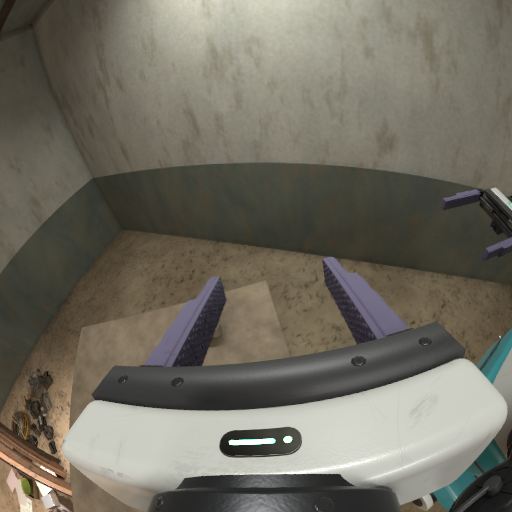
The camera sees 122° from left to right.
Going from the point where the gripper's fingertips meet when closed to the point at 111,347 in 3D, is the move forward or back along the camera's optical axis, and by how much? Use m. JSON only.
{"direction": "forward", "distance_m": 0.422}

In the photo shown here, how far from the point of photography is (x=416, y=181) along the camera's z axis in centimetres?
108.7

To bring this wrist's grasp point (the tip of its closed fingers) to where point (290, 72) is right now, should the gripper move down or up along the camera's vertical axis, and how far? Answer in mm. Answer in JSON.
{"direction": "up", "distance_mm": 918}

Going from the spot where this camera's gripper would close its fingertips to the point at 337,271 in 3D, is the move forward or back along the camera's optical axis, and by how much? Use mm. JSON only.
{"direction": "back", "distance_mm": 44}

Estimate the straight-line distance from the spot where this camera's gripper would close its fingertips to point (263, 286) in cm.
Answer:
50.4

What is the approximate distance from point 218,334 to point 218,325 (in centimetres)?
4.3

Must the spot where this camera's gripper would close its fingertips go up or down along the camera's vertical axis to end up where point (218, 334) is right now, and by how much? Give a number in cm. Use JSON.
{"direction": "down", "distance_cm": 18.5}

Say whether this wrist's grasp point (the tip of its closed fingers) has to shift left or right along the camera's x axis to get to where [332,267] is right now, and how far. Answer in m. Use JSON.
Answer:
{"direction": "right", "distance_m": 0.042}

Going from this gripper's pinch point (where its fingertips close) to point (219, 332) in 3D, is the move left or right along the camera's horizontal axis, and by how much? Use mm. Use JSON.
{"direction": "left", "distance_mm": 110}

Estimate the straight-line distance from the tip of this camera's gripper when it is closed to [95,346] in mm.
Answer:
750

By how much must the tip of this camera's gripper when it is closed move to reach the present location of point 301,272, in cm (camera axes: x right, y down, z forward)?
(31.4, 9.9, 151.4)

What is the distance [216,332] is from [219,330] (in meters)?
0.011

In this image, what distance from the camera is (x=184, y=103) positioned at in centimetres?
123.1

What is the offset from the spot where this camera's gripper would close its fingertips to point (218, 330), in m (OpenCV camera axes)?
(-0.111, 0.170, 0.386)

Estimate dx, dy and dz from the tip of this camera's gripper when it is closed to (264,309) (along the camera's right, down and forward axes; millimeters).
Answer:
(8, 126, 443)

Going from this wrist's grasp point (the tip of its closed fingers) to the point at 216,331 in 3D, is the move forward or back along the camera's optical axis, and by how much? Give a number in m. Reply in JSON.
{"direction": "forward", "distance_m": 0.380}

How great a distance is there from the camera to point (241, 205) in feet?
5.607

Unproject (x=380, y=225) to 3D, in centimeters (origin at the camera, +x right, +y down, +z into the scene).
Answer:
(79.8, -19.5, 139.6)

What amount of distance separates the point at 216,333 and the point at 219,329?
0.013 m

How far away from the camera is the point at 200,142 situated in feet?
4.661
